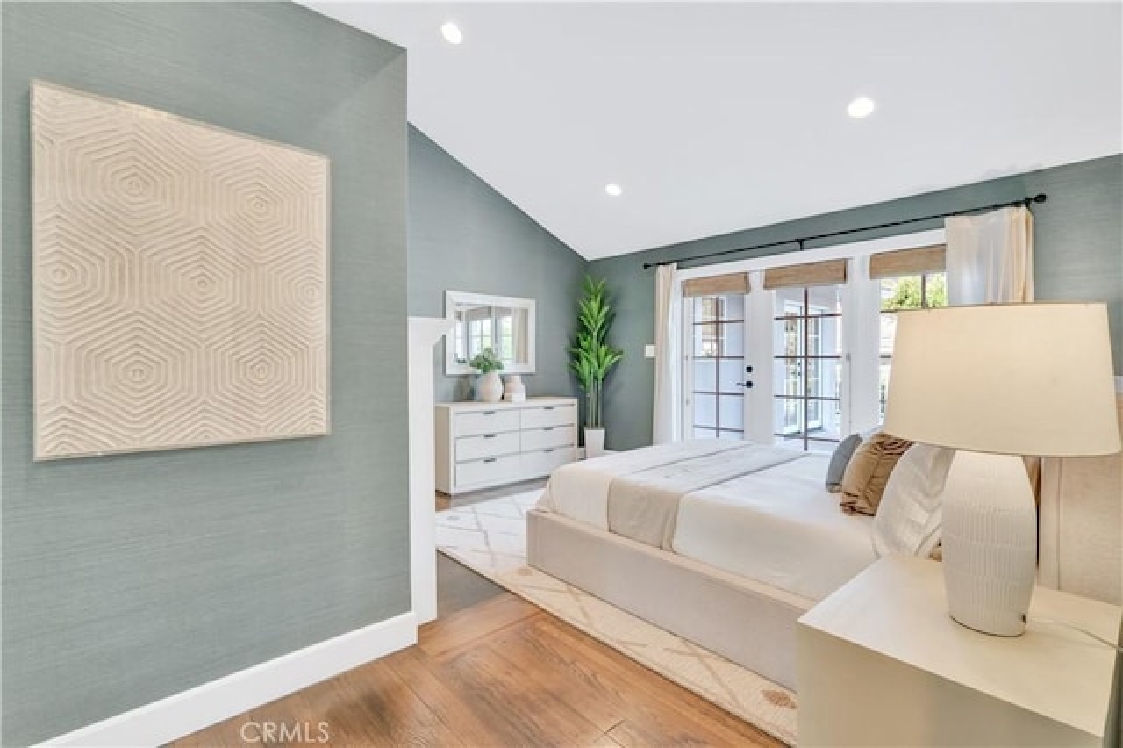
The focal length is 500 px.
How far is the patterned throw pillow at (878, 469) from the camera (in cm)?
185.6
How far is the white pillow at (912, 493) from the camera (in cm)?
154.9
